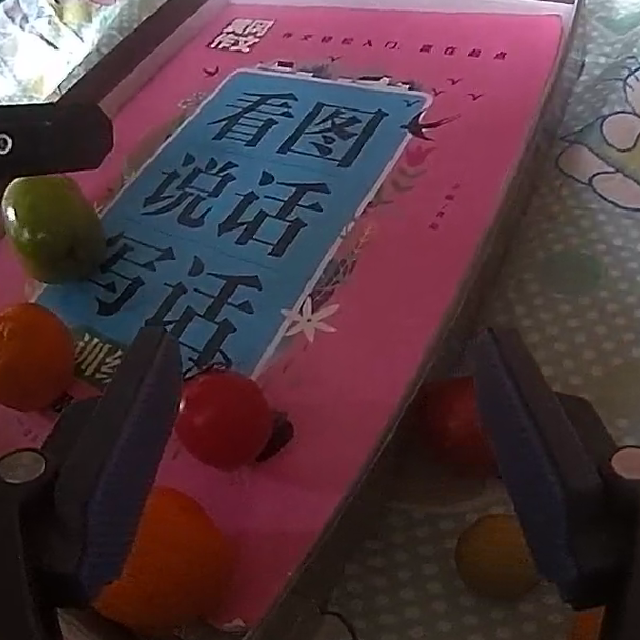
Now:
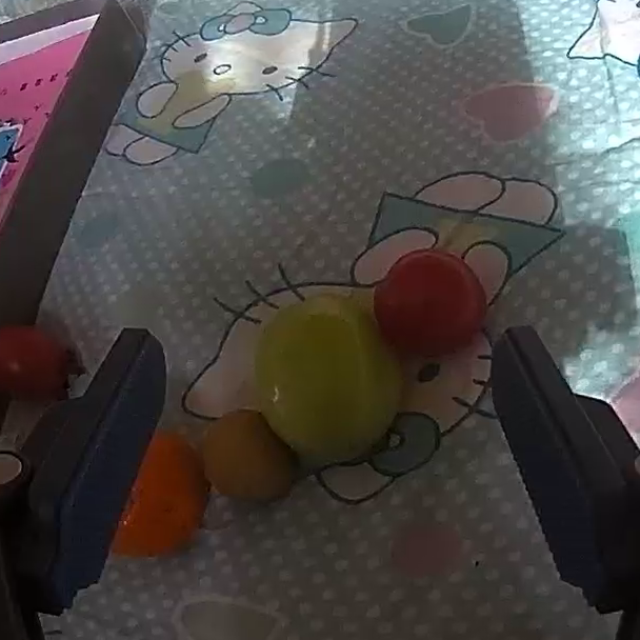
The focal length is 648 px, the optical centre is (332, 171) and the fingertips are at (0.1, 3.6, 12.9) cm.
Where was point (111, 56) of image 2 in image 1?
[567, 57]
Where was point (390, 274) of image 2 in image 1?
out of view
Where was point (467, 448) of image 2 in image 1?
out of view
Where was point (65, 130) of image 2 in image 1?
[543, 132]
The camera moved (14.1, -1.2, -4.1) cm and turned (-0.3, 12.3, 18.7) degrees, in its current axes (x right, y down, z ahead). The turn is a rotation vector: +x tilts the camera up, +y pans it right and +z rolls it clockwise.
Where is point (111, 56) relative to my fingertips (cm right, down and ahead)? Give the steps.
Same point in image 1: (567, 57)
Lens distortion: too large to triangulate
Depth by eye ≈ 31.9 cm
Right of the camera ≈ -11.5 cm
Down from the camera ≈ -6.0 cm
From the fingertips = (right, down, depth) − fingertips = (-11.5, -6.0, 31.9) − (0.1, 3.6, 12.9) = (-11.6, -9.6, 19.0) cm
If I closed now, would that point be between the fingertips? no
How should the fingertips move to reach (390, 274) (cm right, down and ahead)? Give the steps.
Same point in image 1: out of view, so can't triangulate
Depth by eye ≈ 19.0 cm
Right of the camera = (x − centre x) × depth ÷ focal length = (390 − 332) × 19.0 ÷ 648 = 1.7 cm
Down from the camera = (y − centre y) × depth ÷ focal length = (274 − 171) × 19.0 ÷ 648 = 3.0 cm
From the fingertips = (right, down, depth) − fingertips = (1.7, 3.0, 19.0) − (0.1, 3.6, 12.9) = (1.6, -0.6, 6.1) cm
If I closed now, would that point be between the fingertips? no
